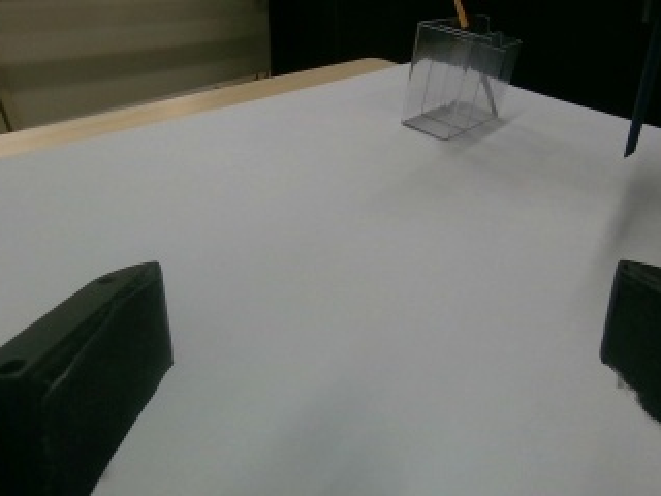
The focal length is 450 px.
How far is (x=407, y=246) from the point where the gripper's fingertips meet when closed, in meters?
0.20

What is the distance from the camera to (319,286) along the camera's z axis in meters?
0.26

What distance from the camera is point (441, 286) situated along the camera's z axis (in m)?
0.27

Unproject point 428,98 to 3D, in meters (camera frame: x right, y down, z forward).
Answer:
(0.099, -0.150, 0.447)

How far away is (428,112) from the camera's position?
0.45 metres

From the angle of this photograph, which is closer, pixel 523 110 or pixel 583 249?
pixel 583 249

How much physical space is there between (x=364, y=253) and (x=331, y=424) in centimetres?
12.6

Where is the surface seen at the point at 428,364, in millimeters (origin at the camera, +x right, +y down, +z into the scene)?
(50, 59, 225)

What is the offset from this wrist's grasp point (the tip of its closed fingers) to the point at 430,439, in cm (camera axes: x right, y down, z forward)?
(3.1, 7.5, 7.9)

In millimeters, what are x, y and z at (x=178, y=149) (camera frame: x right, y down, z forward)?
(-130, -84, 388)

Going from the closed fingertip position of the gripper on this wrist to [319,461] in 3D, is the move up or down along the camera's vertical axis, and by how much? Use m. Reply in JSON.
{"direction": "down", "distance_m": 0.079}

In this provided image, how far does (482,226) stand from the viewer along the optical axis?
0.33 metres

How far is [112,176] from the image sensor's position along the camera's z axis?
341 mm

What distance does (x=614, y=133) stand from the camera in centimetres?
51.5

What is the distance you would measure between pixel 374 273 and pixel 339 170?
134 millimetres

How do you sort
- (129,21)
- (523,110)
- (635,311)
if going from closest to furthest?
(635,311) → (523,110) → (129,21)

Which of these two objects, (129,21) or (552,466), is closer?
(552,466)

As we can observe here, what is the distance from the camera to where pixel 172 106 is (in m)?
0.51

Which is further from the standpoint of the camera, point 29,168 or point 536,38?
point 536,38

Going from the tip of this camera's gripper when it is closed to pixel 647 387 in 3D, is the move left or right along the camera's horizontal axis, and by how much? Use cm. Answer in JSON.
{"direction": "right", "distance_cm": 3.7}

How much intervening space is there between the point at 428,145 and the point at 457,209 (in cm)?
11.8

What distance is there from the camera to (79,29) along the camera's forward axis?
4.368 ft

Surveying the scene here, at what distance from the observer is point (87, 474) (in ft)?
0.22

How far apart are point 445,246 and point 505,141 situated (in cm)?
22.3

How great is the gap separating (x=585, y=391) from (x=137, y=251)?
26.1cm

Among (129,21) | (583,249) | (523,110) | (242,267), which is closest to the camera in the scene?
(242,267)

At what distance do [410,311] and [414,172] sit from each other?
0.17 m
